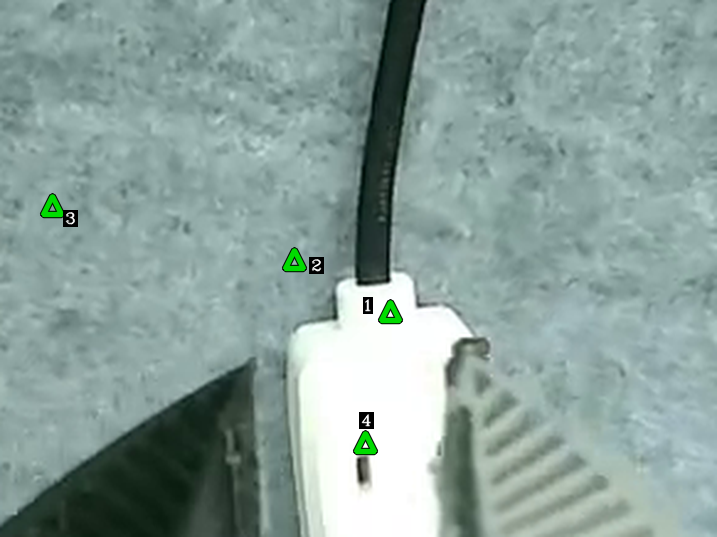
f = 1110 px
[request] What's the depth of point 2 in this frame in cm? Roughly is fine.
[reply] 17
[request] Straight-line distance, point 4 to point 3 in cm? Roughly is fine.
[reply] 6
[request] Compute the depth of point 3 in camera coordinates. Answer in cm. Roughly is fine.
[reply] 16
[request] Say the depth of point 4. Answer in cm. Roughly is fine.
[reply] 15
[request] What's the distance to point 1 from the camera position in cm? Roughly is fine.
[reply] 16
